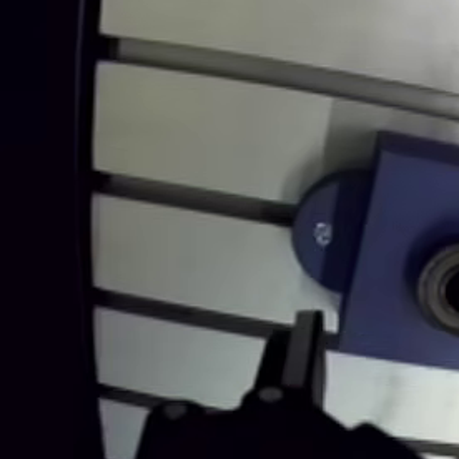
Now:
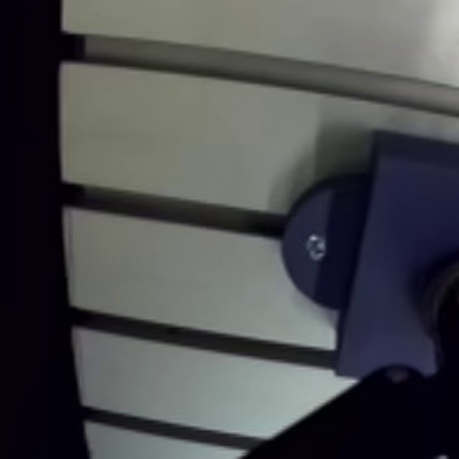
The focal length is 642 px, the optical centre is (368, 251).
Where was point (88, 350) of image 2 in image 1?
[107, 329]
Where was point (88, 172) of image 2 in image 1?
[117, 161]
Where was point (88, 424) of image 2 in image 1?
[103, 401]
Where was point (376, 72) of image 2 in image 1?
[381, 78]
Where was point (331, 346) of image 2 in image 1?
[334, 328]
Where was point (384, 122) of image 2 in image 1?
[388, 123]
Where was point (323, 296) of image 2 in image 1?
[328, 281]
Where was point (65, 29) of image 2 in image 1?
[103, 31]
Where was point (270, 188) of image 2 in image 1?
[282, 181]
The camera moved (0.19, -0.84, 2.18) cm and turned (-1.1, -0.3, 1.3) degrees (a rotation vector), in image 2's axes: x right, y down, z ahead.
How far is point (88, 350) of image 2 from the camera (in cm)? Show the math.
Same point in image 1: (107, 329)
Lens distortion: too large to triangulate
Depth by eye ≈ 22.7 cm
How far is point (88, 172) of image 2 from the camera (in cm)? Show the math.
Same point in image 1: (117, 161)
Lens distortion: too large to triangulate
Depth by eye ≈ 19.3 cm
